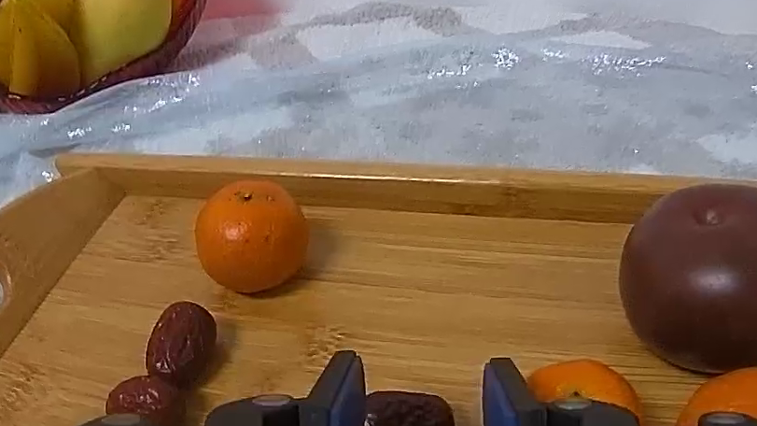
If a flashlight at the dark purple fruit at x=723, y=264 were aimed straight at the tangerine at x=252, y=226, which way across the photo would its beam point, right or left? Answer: Left
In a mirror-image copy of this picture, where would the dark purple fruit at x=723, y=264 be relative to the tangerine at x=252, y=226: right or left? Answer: Left
